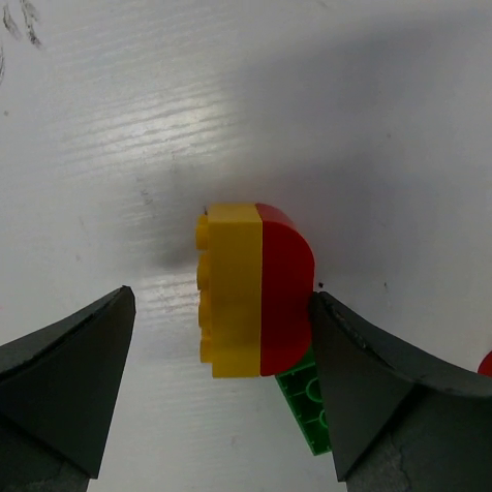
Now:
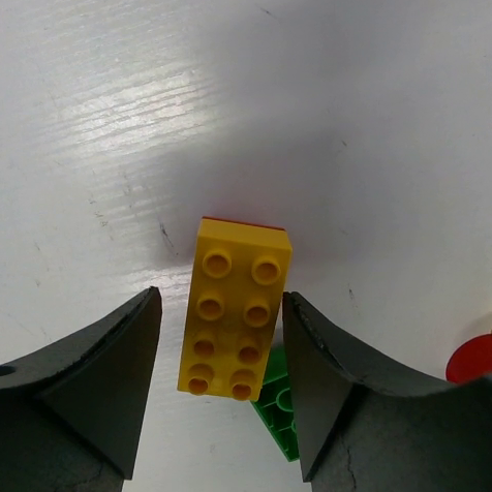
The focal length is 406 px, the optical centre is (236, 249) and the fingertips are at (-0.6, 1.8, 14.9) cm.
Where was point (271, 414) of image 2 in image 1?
[299, 404]
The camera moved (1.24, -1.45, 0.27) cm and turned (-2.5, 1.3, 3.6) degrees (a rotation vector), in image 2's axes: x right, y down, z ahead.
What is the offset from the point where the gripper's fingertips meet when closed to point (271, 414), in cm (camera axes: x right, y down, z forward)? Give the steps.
In image 1: (299, 404)
Lens distortion: small
With the camera's turn undone = (299, 404) rotated by (2.5, -1.3, -3.6) degrees = (298, 380)
Disparity in y = 380 - 414 = -34 px
Pixels from centre = 380 - 249 = 131 px
Depth = (focal length * move down - pixels from centre * move ahead) / disparity = (406 * (-1.45) - 131 * 0.27) / (-34) = (-588.7 - 35.37) / (-34) = -624.07 / (-34) = 18.4 cm
Right of the camera = (x - centre x) * depth / focal length = (271 - 236) * 18.4 / 406 = 1.6 cm
Down from the camera = (y - centre y) * depth / focal length = (414 - 249) * 18.4 / 406 = 7.5 cm
From the fingertips = (right, down, depth) - fingertips = (1.6, 7.5, 18.4) - (-0.6, 1.8, 14.9) = (2.2, 5.7, 3.5) cm
Between the fingers? no
